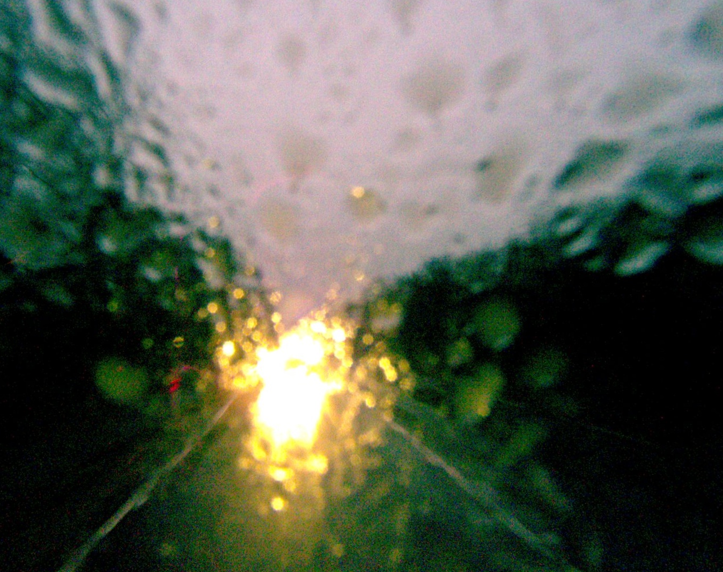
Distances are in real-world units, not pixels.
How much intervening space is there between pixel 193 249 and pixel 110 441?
40500 mm

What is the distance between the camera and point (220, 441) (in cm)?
757

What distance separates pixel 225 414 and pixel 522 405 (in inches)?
284

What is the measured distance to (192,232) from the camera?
169 feet

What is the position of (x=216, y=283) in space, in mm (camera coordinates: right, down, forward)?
(-15701, -417, 51464)

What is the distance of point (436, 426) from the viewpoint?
9.06 metres

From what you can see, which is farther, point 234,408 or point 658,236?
point 658,236

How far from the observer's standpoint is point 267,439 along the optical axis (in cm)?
779

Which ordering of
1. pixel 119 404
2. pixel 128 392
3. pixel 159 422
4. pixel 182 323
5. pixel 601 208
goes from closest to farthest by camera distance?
pixel 159 422 → pixel 119 404 → pixel 128 392 → pixel 601 208 → pixel 182 323

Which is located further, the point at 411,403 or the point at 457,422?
the point at 411,403

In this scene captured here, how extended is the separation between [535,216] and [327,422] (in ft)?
78.3

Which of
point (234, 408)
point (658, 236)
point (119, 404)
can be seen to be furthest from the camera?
point (658, 236)

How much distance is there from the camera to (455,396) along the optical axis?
45.4 feet

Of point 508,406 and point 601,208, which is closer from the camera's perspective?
point 508,406

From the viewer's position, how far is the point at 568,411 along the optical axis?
35.3 ft

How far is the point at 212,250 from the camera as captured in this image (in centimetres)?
5348

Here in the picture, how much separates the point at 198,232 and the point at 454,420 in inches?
1863

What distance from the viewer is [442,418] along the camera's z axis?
9.88 m

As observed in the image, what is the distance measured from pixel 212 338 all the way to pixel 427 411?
56040 millimetres

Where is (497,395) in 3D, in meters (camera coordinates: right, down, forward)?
(3.86, 3.16, 14.56)

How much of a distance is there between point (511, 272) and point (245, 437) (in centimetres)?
2638

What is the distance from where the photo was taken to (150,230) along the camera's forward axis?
99.8ft

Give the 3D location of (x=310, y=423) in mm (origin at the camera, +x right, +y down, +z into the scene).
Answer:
(-985, 2609, 9098)
